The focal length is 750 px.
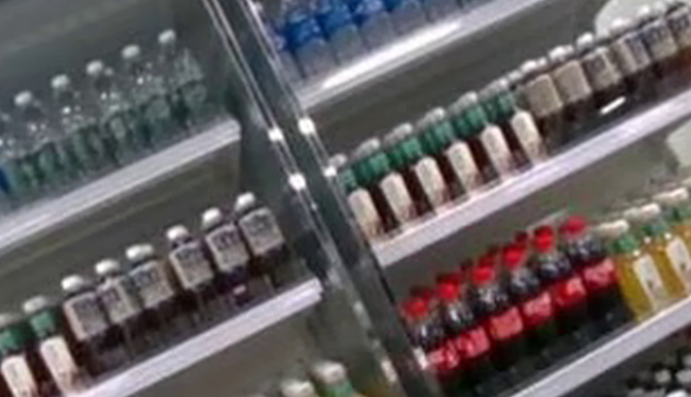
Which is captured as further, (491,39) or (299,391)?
(491,39)

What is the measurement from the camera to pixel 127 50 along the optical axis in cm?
145.0

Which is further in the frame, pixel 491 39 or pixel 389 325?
pixel 491 39

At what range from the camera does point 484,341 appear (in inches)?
54.14

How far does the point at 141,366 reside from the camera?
122.1 cm

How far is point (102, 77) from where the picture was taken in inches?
56.30

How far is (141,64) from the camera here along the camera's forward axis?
1454mm

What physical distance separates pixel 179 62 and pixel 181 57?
0.011 meters

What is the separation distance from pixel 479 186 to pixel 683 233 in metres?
0.402

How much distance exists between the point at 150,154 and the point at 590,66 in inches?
34.60

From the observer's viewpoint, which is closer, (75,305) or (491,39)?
(75,305)

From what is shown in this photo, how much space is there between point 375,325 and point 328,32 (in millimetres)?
624

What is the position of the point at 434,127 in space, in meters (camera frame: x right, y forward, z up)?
(0.167, 1.476, 0.131)

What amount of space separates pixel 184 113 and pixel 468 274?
2.062 feet

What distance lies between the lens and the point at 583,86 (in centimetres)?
154.1

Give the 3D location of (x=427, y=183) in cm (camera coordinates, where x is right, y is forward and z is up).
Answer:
(15.1, 143.2, 2.3)

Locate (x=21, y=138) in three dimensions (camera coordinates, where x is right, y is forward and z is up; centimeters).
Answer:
(-60.0, 135.3, 11.1)

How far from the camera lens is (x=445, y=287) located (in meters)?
1.404

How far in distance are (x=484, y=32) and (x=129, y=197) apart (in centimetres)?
79.0

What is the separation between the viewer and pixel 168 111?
141.6cm

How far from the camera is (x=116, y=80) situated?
1.428 m
